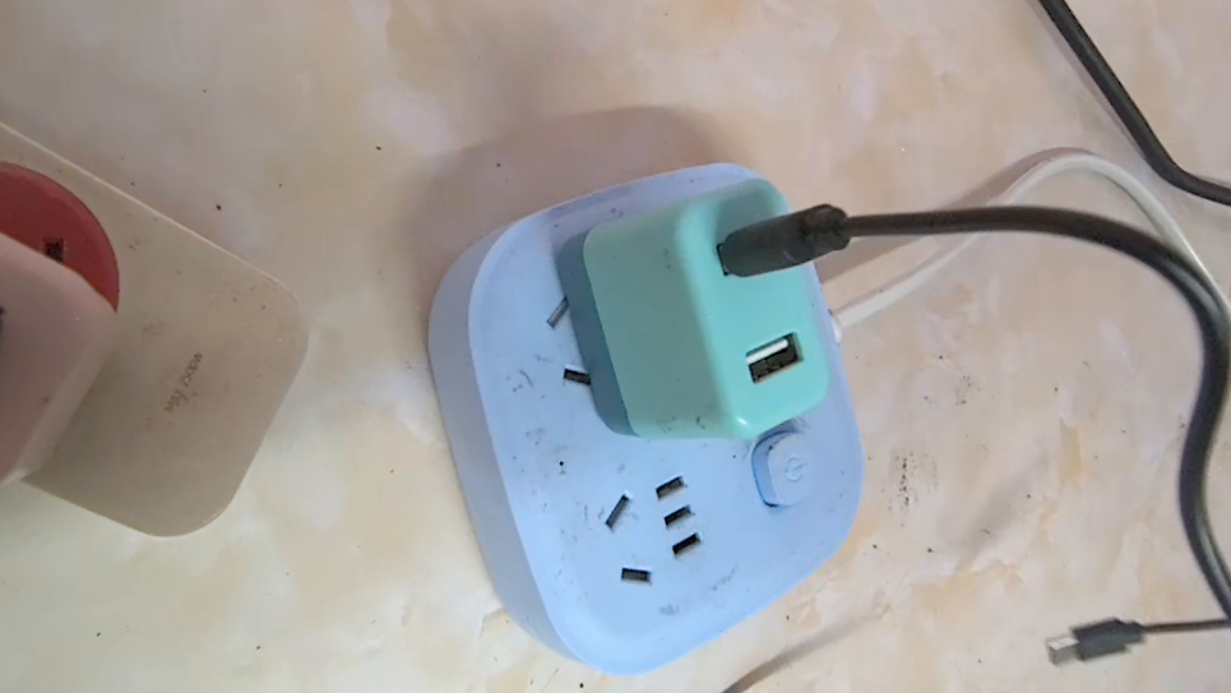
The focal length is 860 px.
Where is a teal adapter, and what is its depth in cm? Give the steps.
Location: (704, 349)
Opposite edges: (665, 204), (733, 438)
Span in pixels = sqrt((733 - 665)**2 + (438 - 204)**2) = 244 px
Physical span ~ 3.9 cm
Depth = focal length * physical span / span in pixels = 860 * 3.9 / 244 = 13.7 cm
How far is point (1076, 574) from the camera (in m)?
0.31
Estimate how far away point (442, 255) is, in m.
0.20
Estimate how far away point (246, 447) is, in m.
0.15
